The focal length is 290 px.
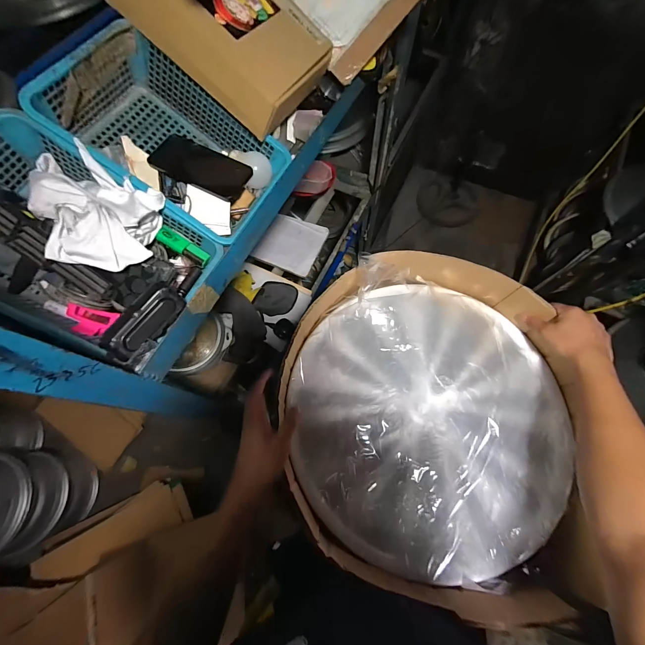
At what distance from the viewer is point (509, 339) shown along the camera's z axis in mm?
588

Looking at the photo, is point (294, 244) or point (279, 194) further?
point (294, 244)

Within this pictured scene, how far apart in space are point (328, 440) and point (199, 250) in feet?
1.268

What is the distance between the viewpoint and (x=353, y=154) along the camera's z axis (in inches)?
62.81

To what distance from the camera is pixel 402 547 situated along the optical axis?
0.465 meters

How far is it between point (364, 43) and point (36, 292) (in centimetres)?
69.1

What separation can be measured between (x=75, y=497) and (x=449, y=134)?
3.099 meters

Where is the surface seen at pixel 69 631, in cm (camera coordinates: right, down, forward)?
(-91.7, 112.5, 105.7)

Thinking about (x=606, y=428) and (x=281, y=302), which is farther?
(x=281, y=302)

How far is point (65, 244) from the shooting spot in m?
0.358

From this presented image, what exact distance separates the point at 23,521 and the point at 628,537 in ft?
5.924

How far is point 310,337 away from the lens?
1.928ft

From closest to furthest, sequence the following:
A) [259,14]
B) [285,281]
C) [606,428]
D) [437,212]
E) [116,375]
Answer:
[116,375]
[606,428]
[259,14]
[285,281]
[437,212]

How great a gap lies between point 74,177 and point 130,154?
95mm

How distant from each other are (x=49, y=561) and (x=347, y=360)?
63.44 inches

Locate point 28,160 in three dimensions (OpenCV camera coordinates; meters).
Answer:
(-0.404, -0.221, 0.410)

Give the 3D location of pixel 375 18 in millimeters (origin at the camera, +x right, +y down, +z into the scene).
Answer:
(97, -549, 538)

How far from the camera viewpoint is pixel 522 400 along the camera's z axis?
54.3cm

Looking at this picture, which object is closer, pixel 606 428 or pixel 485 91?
pixel 606 428

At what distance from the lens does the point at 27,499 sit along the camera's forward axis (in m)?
1.153

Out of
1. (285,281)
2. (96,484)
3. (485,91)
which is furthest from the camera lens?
(485,91)

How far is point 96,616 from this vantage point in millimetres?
871

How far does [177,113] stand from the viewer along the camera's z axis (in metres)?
0.534
